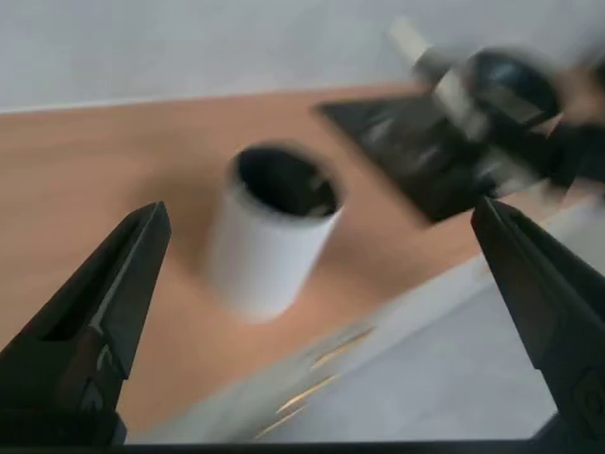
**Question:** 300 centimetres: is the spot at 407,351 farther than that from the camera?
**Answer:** No.

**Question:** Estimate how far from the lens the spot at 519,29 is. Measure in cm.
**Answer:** 142.3 centimetres.

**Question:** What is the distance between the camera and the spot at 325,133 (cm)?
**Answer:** 99.0 centimetres.

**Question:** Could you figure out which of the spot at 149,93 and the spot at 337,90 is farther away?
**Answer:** The spot at 337,90.

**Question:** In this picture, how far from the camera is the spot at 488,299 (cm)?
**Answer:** 188.4 centimetres.

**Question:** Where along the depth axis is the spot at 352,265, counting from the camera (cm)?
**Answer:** 72.8 centimetres.

